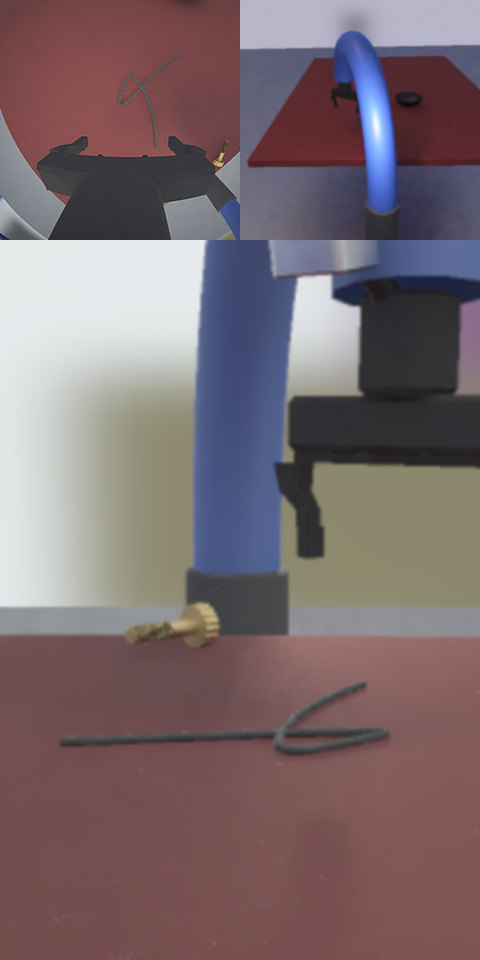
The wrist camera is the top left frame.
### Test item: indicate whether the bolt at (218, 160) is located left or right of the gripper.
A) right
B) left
A

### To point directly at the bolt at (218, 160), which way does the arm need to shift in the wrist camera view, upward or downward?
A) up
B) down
B

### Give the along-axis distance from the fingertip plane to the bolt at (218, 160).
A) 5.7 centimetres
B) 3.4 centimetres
A

